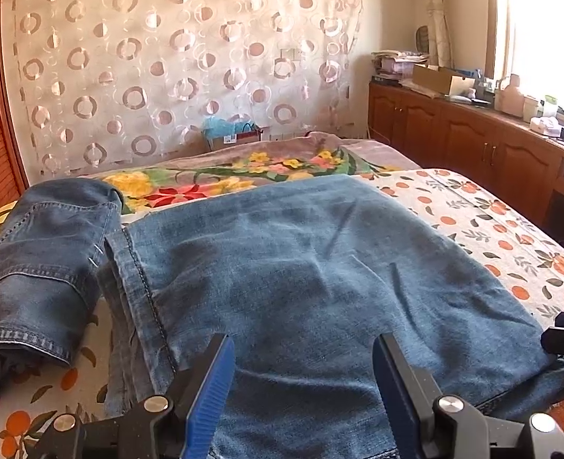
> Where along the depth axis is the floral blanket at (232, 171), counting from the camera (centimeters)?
118.1 centimeters
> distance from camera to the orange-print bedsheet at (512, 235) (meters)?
0.329 meters
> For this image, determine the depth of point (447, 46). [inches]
66.1 inches
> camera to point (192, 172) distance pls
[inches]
46.7 inches
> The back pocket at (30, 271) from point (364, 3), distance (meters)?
2.332 meters
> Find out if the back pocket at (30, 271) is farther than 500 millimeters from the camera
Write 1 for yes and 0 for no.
0
